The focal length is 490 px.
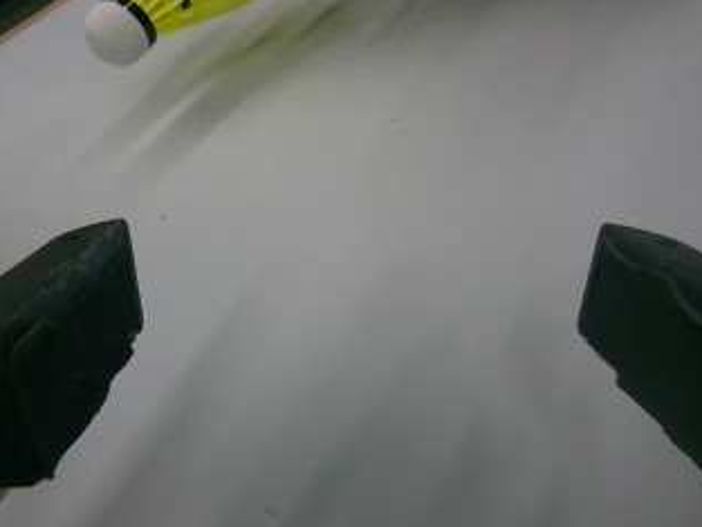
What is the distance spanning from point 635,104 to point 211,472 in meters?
0.190

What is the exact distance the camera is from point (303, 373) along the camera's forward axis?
14.1cm

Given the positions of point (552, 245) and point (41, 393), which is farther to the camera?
point (552, 245)

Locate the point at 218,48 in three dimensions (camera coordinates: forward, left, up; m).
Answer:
(0.285, 0.079, 0.128)

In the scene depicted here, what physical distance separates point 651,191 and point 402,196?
0.078 metres

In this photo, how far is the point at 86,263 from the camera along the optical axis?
3.06 inches

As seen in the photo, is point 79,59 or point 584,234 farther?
point 79,59

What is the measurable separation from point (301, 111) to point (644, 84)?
139 mm

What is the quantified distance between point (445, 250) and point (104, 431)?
0.119 m

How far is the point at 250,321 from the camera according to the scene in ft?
0.513

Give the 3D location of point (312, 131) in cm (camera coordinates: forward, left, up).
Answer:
(21.4, 1.7, 5.8)

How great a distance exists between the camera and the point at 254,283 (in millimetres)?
166

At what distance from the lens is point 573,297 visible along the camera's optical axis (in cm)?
13.9

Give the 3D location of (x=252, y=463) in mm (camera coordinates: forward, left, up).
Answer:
(127, 26, -53)

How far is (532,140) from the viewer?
0.182m

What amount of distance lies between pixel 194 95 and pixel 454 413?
21.4 centimetres

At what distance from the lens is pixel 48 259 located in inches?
3.04

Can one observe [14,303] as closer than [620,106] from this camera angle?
Yes

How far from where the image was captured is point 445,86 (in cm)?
21.4

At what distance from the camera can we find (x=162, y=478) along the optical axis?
5.08 inches

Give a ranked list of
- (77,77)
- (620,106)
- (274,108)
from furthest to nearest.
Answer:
(77,77) → (274,108) → (620,106)

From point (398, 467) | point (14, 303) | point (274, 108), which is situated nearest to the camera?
point (14, 303)

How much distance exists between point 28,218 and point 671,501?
25.4 cm
